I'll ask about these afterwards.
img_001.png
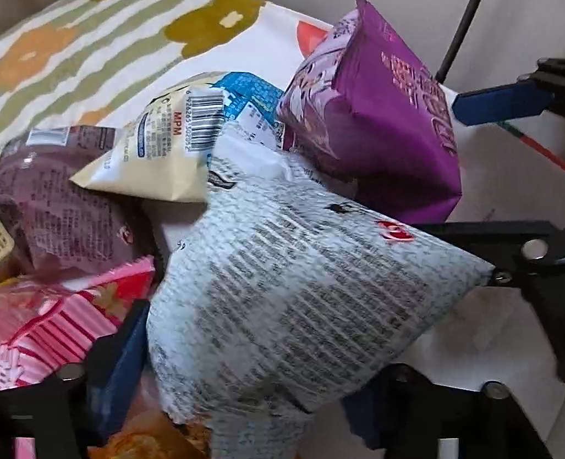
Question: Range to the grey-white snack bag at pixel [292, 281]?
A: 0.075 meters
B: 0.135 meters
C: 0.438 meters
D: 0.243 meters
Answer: A

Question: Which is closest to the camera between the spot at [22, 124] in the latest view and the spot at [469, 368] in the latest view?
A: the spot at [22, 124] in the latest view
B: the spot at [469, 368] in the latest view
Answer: B

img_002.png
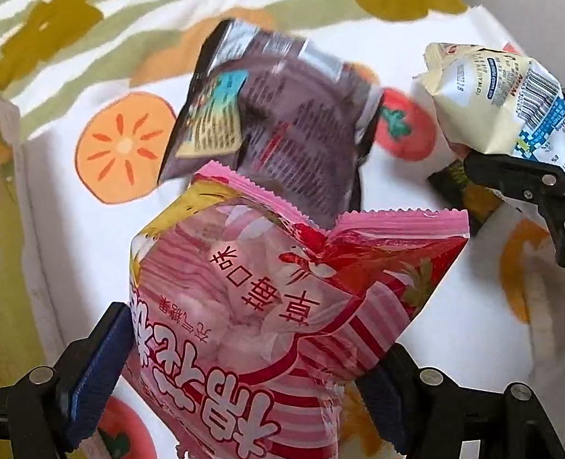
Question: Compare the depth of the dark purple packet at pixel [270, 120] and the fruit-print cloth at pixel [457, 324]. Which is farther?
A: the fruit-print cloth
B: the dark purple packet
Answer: A

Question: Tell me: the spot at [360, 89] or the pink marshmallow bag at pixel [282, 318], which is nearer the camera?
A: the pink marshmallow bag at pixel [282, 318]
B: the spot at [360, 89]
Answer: A

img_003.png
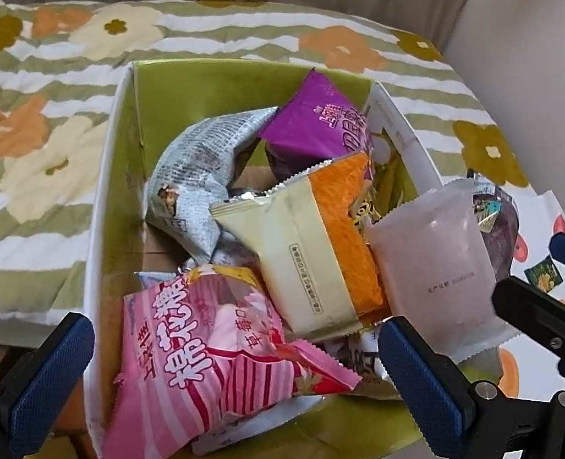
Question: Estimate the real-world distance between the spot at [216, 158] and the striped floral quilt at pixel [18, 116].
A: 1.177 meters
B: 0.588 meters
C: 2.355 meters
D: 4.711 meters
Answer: B

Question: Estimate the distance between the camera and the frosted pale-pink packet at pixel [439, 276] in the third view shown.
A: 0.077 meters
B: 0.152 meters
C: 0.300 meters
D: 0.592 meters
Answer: B

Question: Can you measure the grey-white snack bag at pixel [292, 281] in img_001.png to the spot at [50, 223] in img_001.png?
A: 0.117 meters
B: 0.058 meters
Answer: A

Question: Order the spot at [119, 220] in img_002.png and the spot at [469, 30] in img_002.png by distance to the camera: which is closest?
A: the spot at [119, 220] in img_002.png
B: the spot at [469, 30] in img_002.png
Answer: A

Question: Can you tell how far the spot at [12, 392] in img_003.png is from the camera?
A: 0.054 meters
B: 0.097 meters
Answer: A

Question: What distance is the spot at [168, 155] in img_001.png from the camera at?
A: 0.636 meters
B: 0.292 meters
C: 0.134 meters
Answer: C

